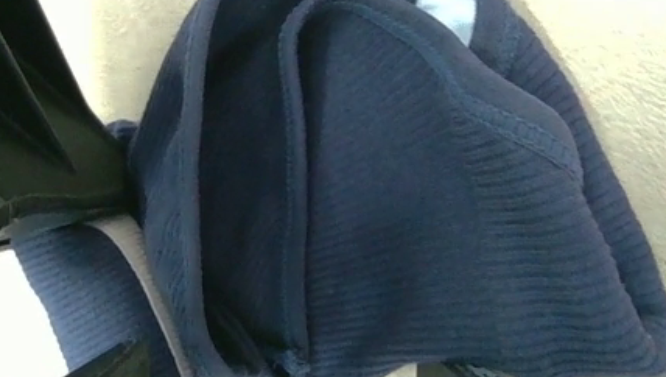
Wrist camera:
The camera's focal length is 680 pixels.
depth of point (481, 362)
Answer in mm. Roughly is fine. 130 mm.
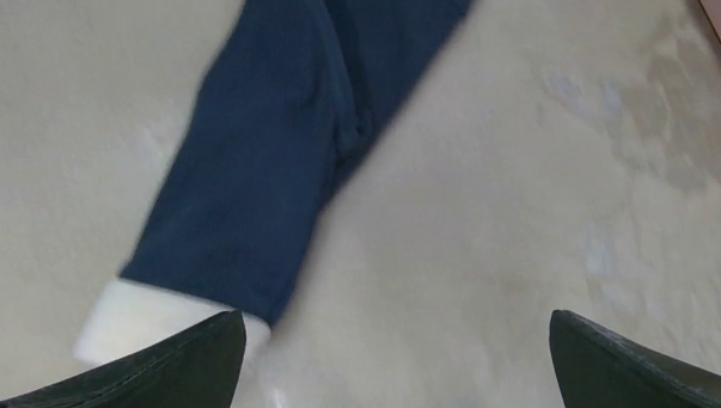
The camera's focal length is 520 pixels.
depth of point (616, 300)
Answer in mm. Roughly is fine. 233 mm.
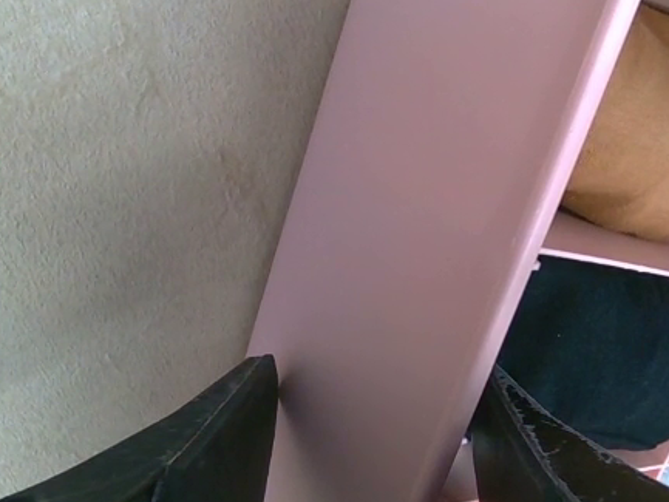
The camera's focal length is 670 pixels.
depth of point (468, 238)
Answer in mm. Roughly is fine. 108 mm.
